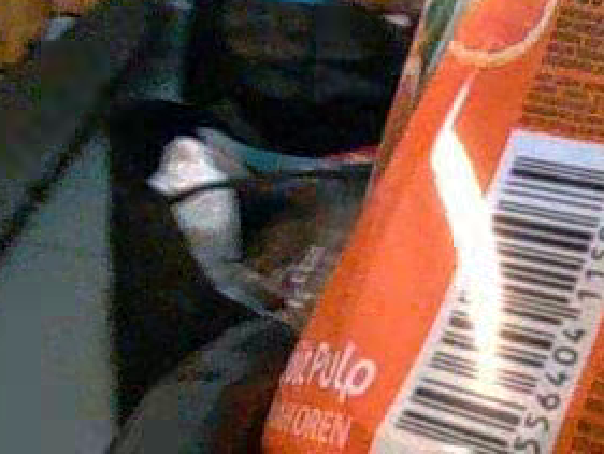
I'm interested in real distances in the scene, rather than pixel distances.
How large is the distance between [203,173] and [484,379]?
0.74 metres

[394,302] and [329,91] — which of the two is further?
[329,91]

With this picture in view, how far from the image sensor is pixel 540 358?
0.06m

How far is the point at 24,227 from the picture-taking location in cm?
109.9

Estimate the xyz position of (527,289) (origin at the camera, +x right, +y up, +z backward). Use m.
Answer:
(0.017, -0.005, -0.065)

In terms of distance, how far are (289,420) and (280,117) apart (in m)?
0.90

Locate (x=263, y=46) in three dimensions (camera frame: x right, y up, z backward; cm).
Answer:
(-3.8, 19.4, -97.4)

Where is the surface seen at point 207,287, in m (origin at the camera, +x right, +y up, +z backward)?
(-0.066, -0.045, -0.648)

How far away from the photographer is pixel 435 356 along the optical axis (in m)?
0.07

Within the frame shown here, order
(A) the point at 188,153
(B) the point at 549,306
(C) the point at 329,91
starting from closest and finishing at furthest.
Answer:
(B) the point at 549,306 < (A) the point at 188,153 < (C) the point at 329,91

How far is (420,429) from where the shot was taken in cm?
6.3

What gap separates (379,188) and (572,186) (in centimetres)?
1.9

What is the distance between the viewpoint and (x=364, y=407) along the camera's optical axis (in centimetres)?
6.7

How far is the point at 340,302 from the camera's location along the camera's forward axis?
74mm

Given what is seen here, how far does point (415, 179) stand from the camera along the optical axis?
7.4 centimetres

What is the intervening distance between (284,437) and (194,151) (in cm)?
75.4

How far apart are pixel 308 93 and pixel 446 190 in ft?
2.95

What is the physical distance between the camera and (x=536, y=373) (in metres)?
0.06

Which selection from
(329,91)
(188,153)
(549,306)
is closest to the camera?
(549,306)

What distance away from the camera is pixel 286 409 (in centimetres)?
7.3

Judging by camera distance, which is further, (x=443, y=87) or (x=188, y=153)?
(x=188, y=153)
